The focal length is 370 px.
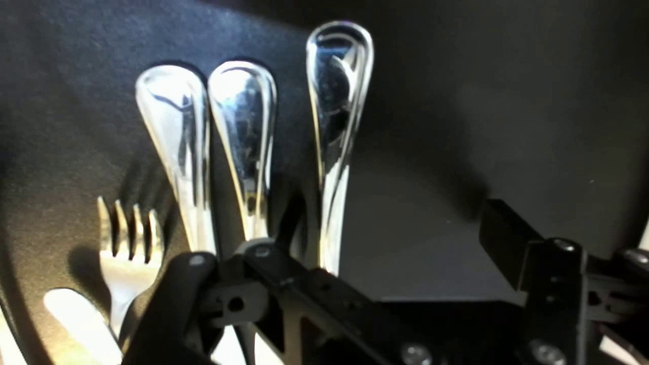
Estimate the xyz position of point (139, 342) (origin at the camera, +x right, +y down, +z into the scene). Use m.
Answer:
(-0.041, 0.034, 0.080)

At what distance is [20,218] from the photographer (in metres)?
0.15

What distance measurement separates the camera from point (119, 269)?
0.531ft

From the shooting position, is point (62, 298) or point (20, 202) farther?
point (62, 298)

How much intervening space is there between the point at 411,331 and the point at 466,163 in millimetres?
98

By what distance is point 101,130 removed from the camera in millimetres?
134

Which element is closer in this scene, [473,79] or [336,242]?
[473,79]

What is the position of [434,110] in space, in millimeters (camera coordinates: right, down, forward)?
(41, -28, 142)

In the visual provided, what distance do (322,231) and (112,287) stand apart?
0.10 metres

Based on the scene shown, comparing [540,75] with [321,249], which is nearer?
[540,75]

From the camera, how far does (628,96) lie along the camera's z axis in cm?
14.7

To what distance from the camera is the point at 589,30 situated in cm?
13.3

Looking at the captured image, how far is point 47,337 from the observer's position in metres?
0.18

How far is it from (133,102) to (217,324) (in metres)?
0.08

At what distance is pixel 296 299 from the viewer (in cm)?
9.8

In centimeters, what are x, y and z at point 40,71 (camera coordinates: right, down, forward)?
(-9.4, -3.7, 12.3)

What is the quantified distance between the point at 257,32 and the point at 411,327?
0.10 m

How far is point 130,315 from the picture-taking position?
0.579 ft

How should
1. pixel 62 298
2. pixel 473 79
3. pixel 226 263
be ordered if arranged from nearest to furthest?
pixel 226 263, pixel 473 79, pixel 62 298

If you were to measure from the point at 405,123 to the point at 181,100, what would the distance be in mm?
82

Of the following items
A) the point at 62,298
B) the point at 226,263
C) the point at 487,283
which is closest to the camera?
the point at 226,263

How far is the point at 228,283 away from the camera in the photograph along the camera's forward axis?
0.353ft

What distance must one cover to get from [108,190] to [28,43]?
5.5cm
